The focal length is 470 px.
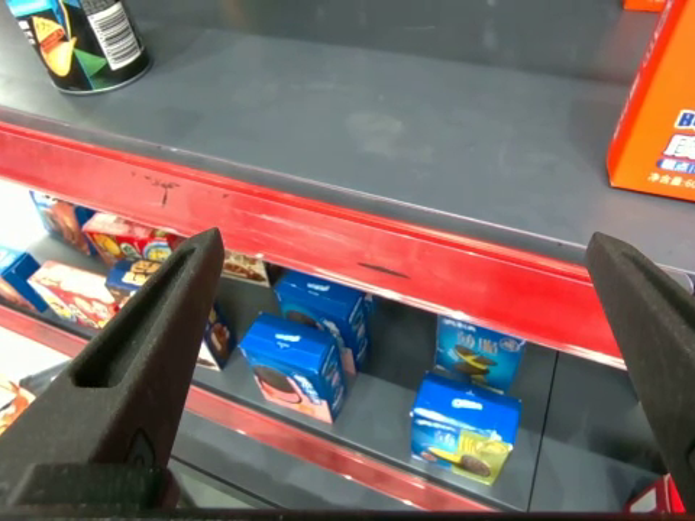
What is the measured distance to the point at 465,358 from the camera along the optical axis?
53.9 centimetres

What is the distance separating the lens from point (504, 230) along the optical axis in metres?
0.208

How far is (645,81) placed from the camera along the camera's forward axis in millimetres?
180

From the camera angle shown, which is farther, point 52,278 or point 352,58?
point 52,278

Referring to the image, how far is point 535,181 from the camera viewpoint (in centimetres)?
22.5

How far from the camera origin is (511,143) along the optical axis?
0.807 ft

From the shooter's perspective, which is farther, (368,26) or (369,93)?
(368,26)

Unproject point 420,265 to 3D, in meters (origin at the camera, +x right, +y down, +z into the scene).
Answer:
(0.035, 0.002, 0.225)

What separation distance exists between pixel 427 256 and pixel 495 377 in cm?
36.7

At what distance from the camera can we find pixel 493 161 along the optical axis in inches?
9.40

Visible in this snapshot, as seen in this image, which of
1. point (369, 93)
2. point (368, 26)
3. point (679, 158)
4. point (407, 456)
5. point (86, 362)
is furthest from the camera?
point (407, 456)

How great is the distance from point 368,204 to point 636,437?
48.0 centimetres

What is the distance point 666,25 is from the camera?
164mm

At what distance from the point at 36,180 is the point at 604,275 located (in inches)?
13.71

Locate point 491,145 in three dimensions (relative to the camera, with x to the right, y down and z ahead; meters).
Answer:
(0.077, -0.061, 0.247)

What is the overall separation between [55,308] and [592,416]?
737 millimetres

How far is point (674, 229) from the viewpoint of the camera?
0.196 m

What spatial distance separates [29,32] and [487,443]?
1.524 ft

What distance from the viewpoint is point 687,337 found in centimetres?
8.2

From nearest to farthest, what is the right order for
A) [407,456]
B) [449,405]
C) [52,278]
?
1. [449,405]
2. [407,456]
3. [52,278]

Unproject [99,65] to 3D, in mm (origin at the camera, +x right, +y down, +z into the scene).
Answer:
(-160, -126, 313)

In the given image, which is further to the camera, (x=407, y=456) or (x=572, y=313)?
(x=407, y=456)
